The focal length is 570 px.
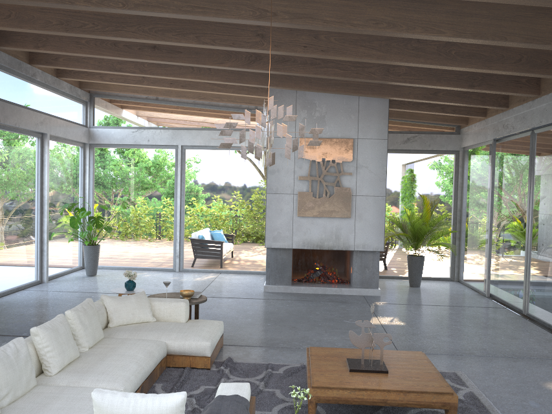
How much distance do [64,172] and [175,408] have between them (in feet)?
30.3

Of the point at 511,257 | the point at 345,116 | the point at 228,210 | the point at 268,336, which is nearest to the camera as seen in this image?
the point at 268,336

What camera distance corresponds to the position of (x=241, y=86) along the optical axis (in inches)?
408

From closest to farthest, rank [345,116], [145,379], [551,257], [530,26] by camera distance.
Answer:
[145,379], [530,26], [551,257], [345,116]

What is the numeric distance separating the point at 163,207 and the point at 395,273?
5.09m

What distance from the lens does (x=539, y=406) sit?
4.81m

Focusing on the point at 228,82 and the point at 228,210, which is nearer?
the point at 228,82

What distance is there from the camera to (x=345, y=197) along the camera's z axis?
32.2 ft

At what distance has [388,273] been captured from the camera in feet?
39.4

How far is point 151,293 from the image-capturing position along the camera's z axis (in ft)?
31.1

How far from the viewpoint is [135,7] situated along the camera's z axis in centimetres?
579

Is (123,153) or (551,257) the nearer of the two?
(551,257)

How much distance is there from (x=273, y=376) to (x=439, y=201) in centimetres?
762

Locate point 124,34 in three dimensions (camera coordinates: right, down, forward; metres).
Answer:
(-1.85, -2.10, 6.99)

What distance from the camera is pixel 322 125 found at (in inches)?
388

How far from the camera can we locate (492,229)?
33.4ft

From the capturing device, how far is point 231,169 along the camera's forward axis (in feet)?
39.7

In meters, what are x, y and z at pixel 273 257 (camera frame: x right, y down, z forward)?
(-0.05, 0.89, 10.07)

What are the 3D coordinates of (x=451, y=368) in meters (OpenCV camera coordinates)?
(1.76, 1.63, 5.80)

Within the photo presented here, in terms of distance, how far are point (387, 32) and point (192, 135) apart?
6960 millimetres

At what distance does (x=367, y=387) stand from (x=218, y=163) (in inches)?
335

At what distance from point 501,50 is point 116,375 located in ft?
18.2

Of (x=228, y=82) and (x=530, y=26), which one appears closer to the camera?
(x=530, y=26)
